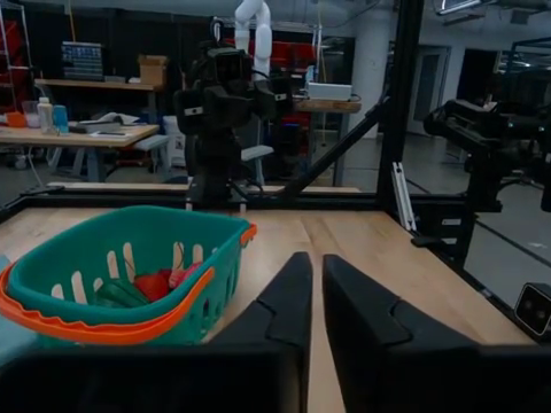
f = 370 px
Checking: how far is point [101, 29] from my camera right now? Tell me briefly.

I'd estimate 4.04 metres.

How far is point [70, 156] beyond point [357, 102] as seen from the camera? Tell me briefly.

That's about 0.95 metres.

How far back from point [450, 209] is point [497, 40] along the optical axis? Tell me briefly.

Roughly 3.66 metres.

Compared with point [51, 88], is point [503, 46] closer to the camera? Reply YES or NO.

NO

How far apart, point to point, are point [497, 40] and point [101, 29]? Tell me briefly.

It's about 4.63 metres.

I want to know how far point [450, 209] is from point [357, 102]. Tell me briefly.

Approximately 1.64 metres.

